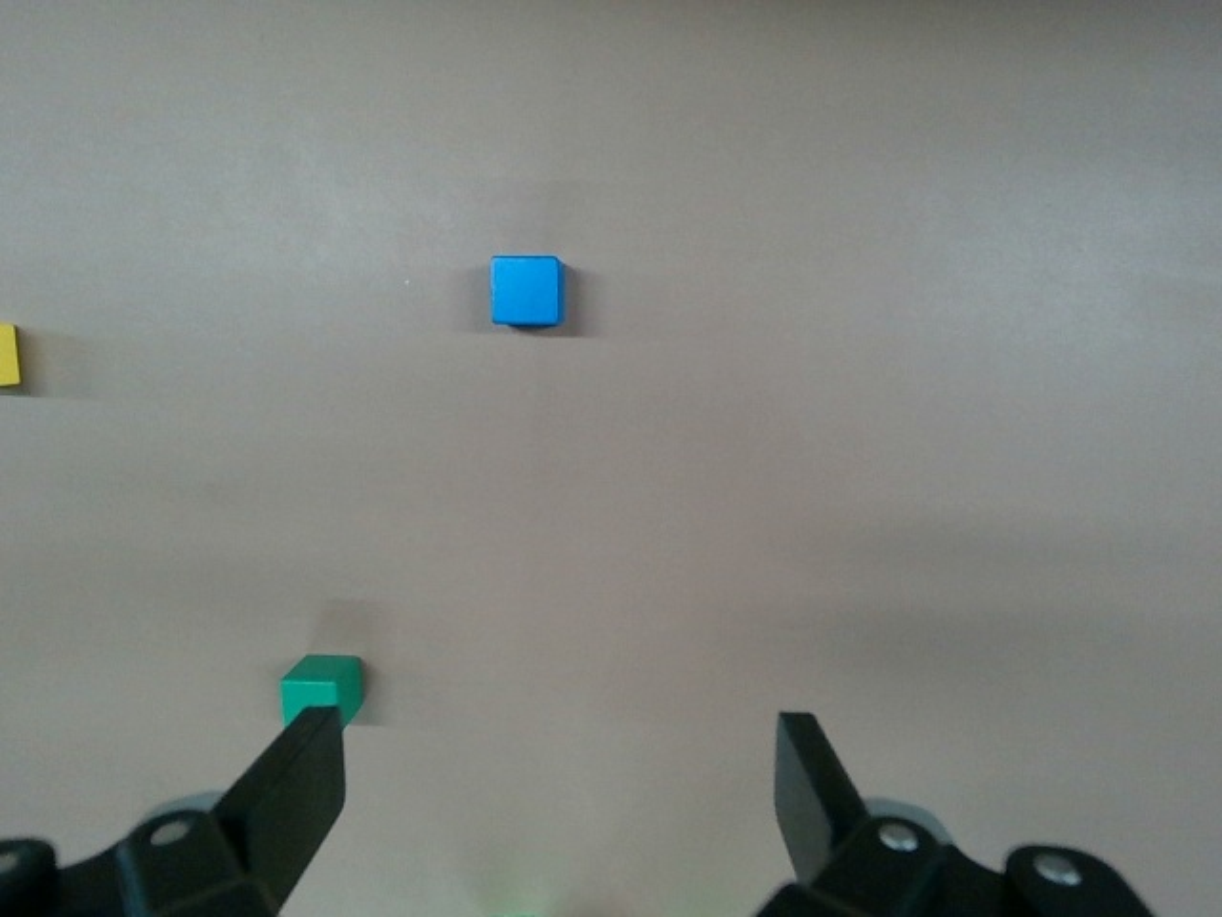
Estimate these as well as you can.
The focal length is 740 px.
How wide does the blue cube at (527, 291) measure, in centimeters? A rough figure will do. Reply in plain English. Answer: In reality, the blue cube at (527, 291) is 5 centimeters wide.
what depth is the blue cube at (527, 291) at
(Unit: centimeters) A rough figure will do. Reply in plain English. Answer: In camera coordinates, the blue cube at (527, 291) has a depth of 54 centimeters.
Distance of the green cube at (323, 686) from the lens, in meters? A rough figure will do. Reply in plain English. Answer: The camera is separated from the green cube at (323, 686) by 0.61 meters.
